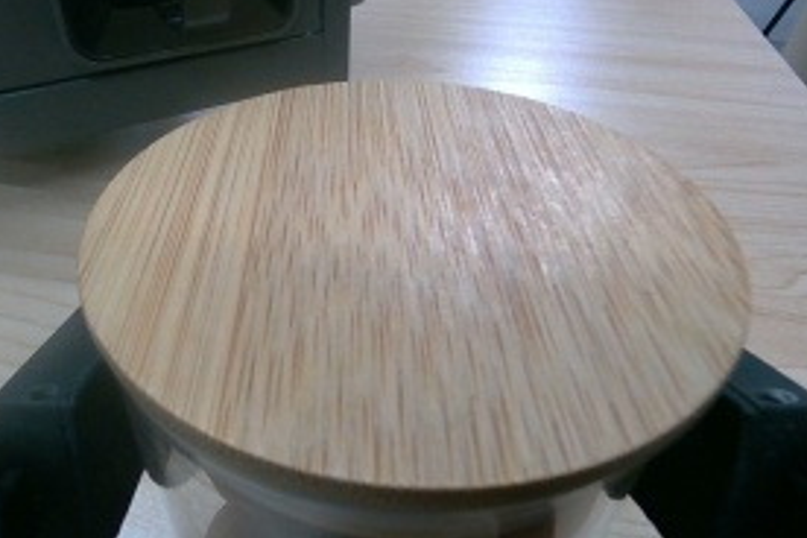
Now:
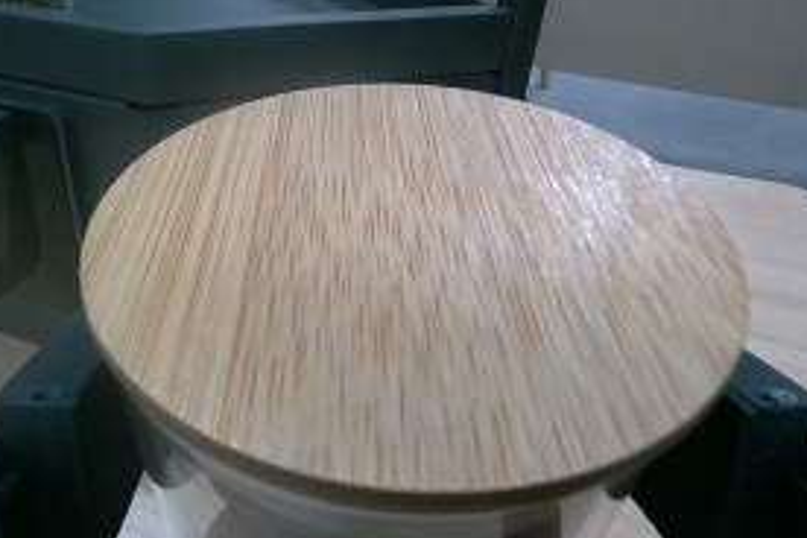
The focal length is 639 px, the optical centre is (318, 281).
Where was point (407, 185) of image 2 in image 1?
moved
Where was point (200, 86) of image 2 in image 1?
out of view
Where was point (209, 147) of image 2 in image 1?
moved
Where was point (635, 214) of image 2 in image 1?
moved
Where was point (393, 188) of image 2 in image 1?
moved
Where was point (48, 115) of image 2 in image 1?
out of view
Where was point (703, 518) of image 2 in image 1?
on the gripper
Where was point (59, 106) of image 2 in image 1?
out of view
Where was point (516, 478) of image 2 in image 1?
on the gripper
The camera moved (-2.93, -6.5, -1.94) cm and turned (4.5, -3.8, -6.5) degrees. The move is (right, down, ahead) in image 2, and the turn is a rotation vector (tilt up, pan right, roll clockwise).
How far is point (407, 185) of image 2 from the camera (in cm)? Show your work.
Match in image 1: it moved, so can't triangulate
Depth ≈ 7.9 cm
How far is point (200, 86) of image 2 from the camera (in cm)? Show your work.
Match in image 1: out of view, so can't triangulate
Depth ≈ 16.3 cm
